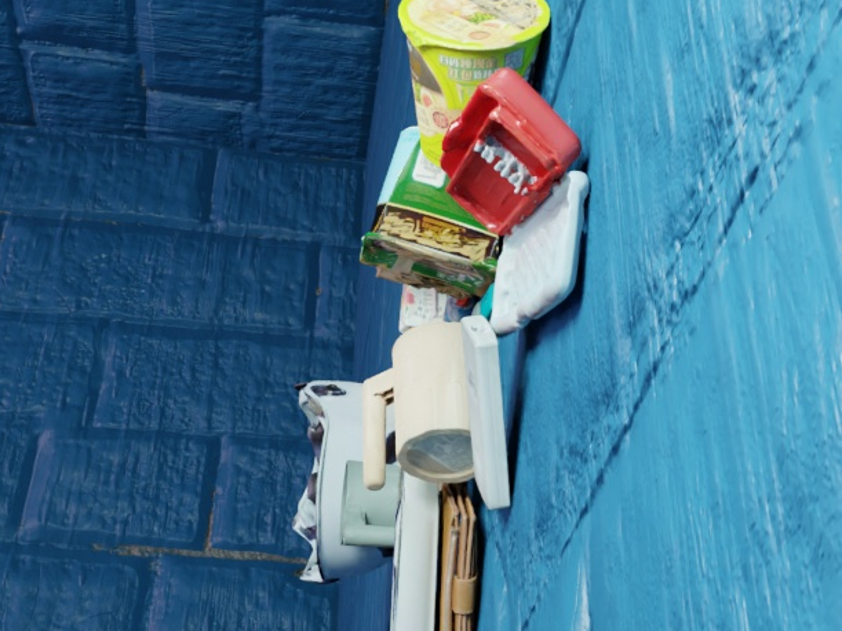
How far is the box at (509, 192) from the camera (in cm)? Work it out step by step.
Opposite edges: (484, 80), (557, 306)
Actual size ~ 15.7 cm
Size in pixels = sqrt((557 - 484)**2 + (306 - 80)**2) = 237 px
Focal length ~ 1260 px
Distance from the camera = focal length * actual size / size in pixels = 1260 * 15.7 / 237 = 83.5 cm
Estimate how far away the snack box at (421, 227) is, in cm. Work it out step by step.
Opposite edges: (416, 127), (365, 265)
Actual size ~ 12.6 cm
Size in pixels = sqrt((416 - 365)**2 + (265 - 127)**2) = 147 px
Distance from the camera = focal length * actual size / size in pixels = 1260 * 12.6 / 147 = 108.0 cm
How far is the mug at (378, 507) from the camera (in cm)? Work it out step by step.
Opposite edges: (357, 461), (357, 546)
Actual size ~ 8.3 cm
Size in pixels = 546 - 461 = 85 px
Distance from the camera = focal length * actual size / size in pixels = 1260 * 8.3 / 85 = 123.0 cm
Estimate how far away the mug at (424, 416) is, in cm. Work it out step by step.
Opposite edges: (432, 321), (432, 482)
Actual size ~ 13.0 cm
Size in pixels = 482 - 321 = 161 px
Distance from the camera = focal length * actual size / size in pixels = 1260 * 13.0 / 161 = 101.7 cm
